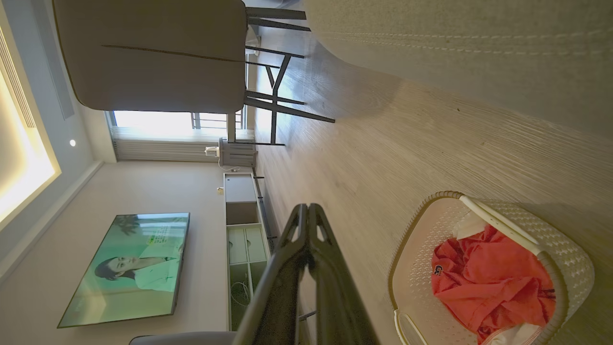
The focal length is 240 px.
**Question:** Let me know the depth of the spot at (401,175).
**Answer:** 0.68 metres

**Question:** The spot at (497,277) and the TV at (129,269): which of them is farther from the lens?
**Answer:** the TV at (129,269)

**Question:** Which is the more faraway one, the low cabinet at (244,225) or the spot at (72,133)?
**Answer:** the spot at (72,133)

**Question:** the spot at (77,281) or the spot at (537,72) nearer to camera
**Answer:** the spot at (537,72)

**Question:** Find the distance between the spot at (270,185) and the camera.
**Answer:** 2.73 metres

